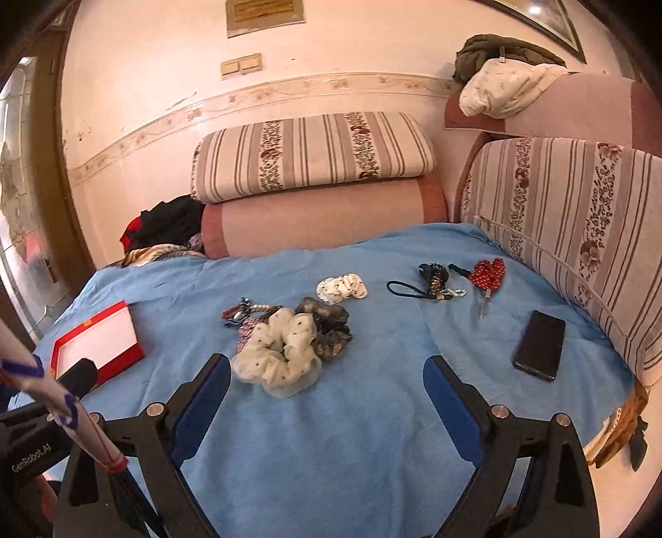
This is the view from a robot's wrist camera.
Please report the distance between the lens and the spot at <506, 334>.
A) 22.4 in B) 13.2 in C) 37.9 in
B) 13.2 in
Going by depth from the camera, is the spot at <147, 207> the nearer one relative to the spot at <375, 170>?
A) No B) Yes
A) No
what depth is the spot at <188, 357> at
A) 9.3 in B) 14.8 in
B) 14.8 in
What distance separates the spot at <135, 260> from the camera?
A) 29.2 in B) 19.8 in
A) 29.2 in
